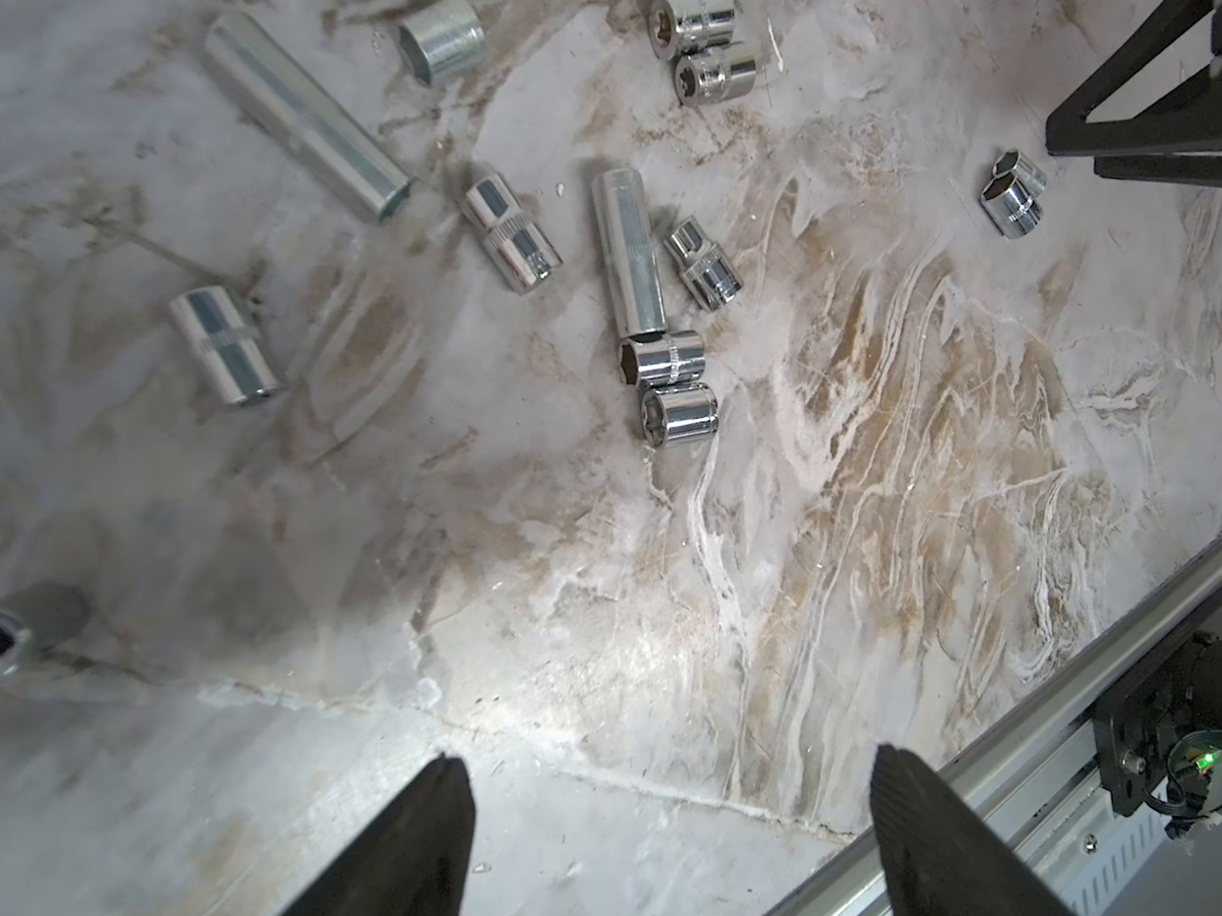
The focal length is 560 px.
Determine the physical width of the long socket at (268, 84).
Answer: 1.6 cm
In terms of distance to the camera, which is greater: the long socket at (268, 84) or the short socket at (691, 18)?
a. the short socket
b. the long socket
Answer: a
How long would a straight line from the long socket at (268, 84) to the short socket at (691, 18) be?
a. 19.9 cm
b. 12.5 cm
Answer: b
